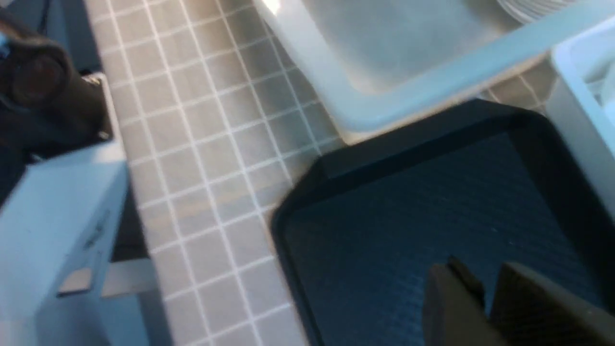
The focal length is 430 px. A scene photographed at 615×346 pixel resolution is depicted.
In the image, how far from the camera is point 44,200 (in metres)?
0.48

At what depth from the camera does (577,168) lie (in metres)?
0.43

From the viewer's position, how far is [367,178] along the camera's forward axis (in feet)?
1.42

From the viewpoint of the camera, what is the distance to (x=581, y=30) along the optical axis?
0.34 m

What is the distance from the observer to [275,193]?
0.44 m

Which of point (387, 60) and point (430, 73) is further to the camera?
point (387, 60)

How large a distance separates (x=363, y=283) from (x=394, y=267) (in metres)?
0.03

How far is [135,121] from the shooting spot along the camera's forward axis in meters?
0.47

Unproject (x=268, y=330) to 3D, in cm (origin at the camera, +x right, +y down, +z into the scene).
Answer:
(-4.4, 13.7, 39.9)

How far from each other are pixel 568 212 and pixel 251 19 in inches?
15.68

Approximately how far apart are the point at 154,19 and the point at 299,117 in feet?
0.71

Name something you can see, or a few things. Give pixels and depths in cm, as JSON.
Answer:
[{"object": "tray", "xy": [432, 230], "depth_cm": 42.3}]

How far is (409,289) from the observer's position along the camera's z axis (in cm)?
40.6

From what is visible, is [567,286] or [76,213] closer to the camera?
[567,286]

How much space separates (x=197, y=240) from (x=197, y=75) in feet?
0.61

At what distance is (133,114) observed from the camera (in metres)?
0.47

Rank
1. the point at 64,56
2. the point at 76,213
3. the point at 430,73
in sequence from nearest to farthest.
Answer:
the point at 430,73 → the point at 64,56 → the point at 76,213

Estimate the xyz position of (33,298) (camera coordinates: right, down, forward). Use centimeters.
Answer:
(-29.8, 12.3, 46.0)
